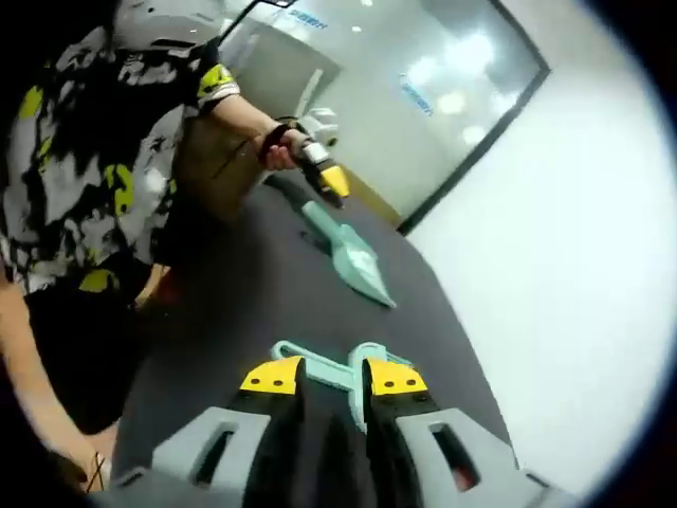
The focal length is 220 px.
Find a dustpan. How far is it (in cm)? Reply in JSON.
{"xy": [353, 259], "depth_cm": 34.3}
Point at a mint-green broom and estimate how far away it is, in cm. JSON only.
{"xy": [333, 367], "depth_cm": 17.7}
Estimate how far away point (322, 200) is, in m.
0.533
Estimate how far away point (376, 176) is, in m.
1.050
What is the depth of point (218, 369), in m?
0.122
